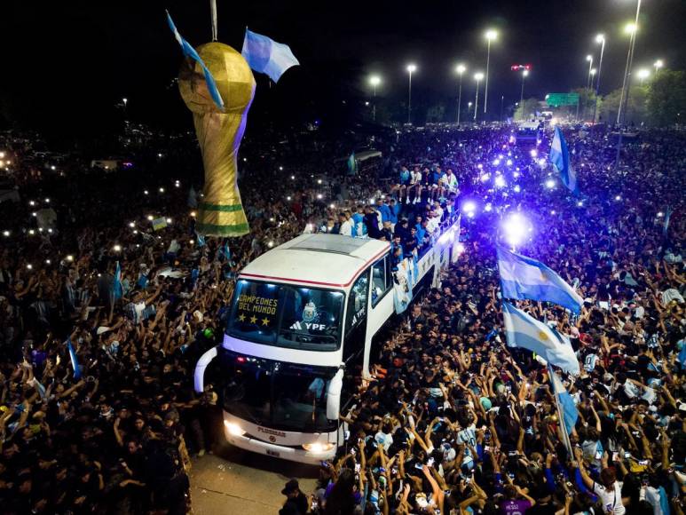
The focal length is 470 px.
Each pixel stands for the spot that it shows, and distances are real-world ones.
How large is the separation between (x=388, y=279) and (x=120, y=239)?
825cm

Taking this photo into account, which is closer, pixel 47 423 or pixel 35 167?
pixel 47 423

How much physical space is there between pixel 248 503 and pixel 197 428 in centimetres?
138

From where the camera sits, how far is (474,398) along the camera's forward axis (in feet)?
21.3

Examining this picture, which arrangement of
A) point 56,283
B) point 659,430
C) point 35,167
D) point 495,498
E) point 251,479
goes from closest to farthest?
point 495,498 < point 659,430 < point 251,479 < point 56,283 < point 35,167

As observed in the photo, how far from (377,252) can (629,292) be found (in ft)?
22.5

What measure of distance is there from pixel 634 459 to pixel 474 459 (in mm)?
1865

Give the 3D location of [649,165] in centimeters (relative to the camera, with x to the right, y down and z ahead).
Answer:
(1984, -595, 3058)

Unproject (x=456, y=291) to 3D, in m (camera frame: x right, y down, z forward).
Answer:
(2.70, 0.81, 11.22)

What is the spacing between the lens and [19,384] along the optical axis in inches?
267

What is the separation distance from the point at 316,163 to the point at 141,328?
24859 mm

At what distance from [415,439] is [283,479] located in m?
2.29

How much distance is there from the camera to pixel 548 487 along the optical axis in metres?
4.96

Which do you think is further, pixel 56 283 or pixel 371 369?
pixel 56 283

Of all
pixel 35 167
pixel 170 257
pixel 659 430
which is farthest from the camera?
pixel 35 167

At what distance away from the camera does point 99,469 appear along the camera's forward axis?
17.3 feet

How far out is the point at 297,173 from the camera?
2812 centimetres

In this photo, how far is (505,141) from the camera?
41188 millimetres

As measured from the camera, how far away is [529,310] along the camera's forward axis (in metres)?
10.3

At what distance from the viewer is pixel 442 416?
6.45 meters

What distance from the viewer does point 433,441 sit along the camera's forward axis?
608 centimetres

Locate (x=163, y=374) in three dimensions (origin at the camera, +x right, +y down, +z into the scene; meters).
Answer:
(-2.72, 1.77, 7.16)
